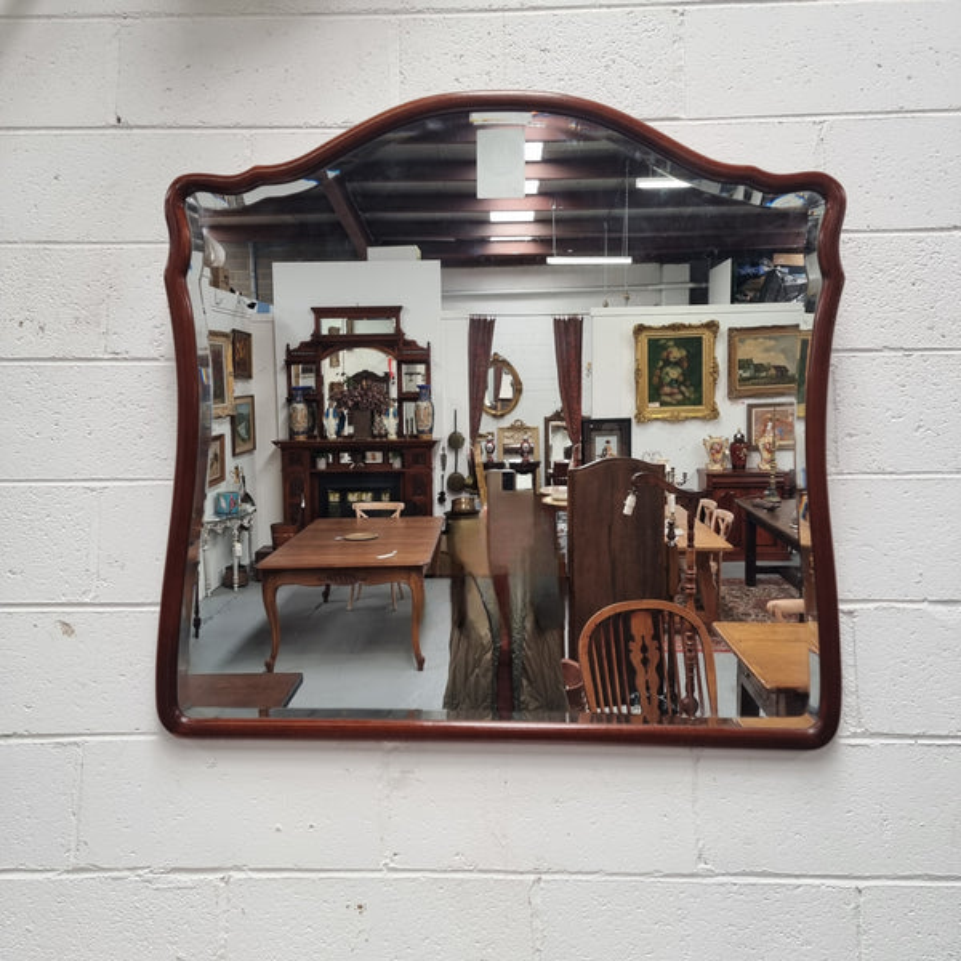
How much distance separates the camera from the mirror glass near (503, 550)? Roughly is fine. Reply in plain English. About 1.8 m.
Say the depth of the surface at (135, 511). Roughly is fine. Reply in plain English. The surface at (135, 511) sits about 1.8 m away.
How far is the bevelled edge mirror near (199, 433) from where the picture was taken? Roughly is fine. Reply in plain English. About 1.8 m.
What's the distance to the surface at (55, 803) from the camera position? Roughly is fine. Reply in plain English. 1.8 m from the camera.
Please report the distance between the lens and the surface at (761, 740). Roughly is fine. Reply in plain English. Looks like 1.7 m.
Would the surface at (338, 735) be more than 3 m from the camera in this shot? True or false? false
